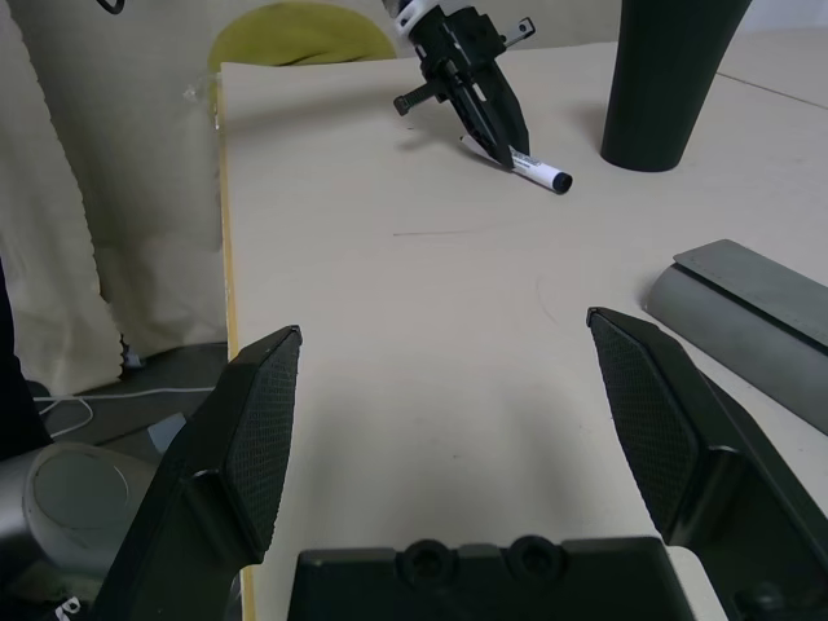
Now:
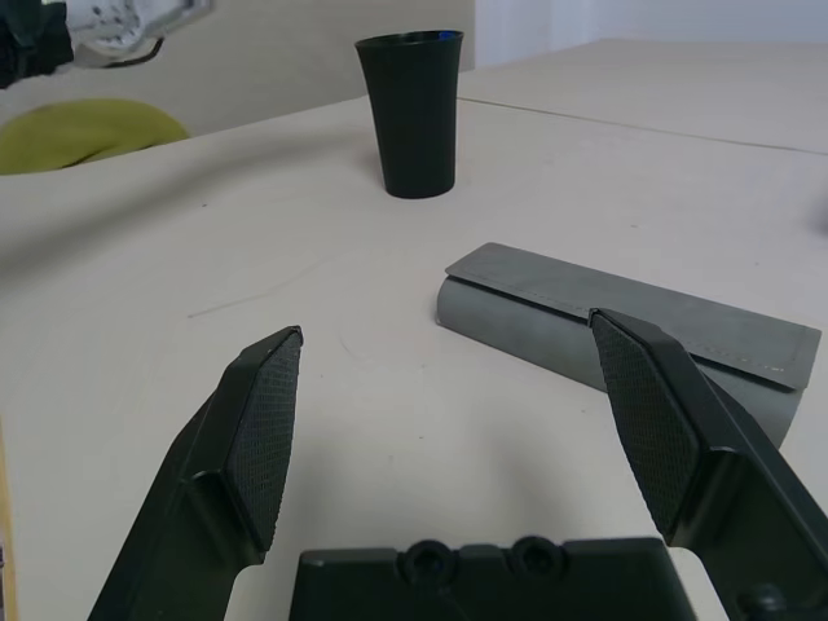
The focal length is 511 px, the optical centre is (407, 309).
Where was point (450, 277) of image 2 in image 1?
[677, 265]
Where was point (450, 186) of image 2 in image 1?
[674, 165]
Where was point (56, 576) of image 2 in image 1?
hidden
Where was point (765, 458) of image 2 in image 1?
on the gripper
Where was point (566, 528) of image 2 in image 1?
hidden
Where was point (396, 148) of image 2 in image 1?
[630, 111]
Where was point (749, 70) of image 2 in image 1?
out of view
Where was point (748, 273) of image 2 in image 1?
out of view
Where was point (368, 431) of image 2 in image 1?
[557, 395]
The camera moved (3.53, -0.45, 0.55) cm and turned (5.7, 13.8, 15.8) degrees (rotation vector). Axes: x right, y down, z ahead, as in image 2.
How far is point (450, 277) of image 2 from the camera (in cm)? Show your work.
In image 1: (677, 265)
Lens distortion: small
Without the rotation = (677, 265) rotated by (-5.7, -13.8, -15.8) degrees = (522, 268)
Parallax in x = 522 - 450 = 72 px
Pixels from centre = 522 - 407 = 115 px
Depth = (focal length * move right - pixels from centre * move ahead) / parallax = (511 * 3.53 - 115 * 0.55) / 72 = (1803.83 - 63.25) / 72 = 1740.58 / 72 = 24.2 cm
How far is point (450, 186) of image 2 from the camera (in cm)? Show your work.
In image 1: (674, 165)
Lens distortion: small
Without the rotation = (674, 165) rotated by (-5.7, -13.8, -15.8) degrees = (493, 183)
Parallax in x = 493 - 450 = 43 px
Pixels from centre = 493 - 407 = 86 px
Depth = (focal length * move right - pixels from centre * move ahead) / parallax = (511 * 3.53 - 86 * 0.55) / 43 = (1803.83 - 47.3) / 43 = 1756.53 / 43 = 40.8 cm
